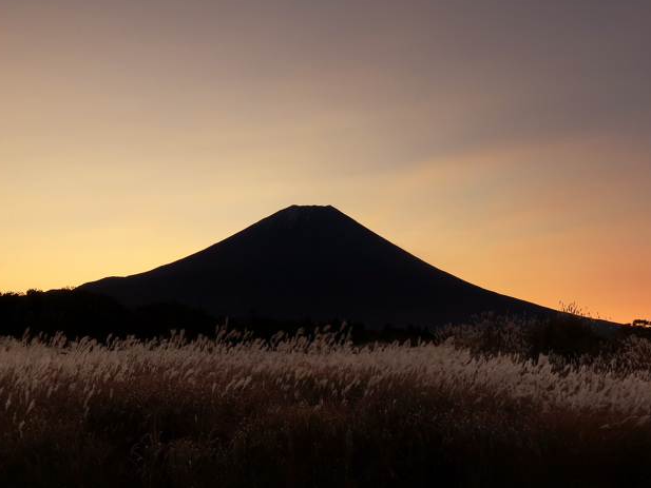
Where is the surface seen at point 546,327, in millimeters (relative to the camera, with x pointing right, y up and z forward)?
(5945, -2256, 17906)

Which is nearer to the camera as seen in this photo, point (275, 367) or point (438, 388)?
point (438, 388)

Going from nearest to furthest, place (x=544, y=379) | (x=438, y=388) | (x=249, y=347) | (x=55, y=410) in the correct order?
(x=55, y=410), (x=438, y=388), (x=544, y=379), (x=249, y=347)

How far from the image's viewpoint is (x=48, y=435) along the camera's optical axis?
456 centimetres

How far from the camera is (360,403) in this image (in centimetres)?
583

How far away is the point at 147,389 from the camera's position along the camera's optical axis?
247 inches

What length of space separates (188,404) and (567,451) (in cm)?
314

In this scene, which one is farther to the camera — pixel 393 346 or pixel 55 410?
pixel 393 346

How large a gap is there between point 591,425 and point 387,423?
1514 mm

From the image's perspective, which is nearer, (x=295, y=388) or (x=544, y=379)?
(x=295, y=388)

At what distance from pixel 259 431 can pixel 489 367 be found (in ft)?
13.0

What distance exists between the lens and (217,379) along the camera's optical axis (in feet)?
24.0

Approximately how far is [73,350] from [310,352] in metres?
3.69

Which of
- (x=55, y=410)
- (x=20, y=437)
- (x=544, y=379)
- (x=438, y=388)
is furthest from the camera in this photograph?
(x=544, y=379)

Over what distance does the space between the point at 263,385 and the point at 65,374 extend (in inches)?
80.8

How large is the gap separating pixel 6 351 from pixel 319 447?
7.74 m

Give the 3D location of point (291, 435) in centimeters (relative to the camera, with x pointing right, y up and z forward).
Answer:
(-25, -139, 474)

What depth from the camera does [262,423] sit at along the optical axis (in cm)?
505

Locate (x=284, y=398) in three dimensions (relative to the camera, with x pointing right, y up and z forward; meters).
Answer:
(-0.38, -1.44, 6.08)

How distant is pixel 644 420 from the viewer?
5.00 meters

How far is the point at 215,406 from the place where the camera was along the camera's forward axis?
576 cm

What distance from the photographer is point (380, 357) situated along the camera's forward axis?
9.53m

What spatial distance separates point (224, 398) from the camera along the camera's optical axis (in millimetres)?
6002
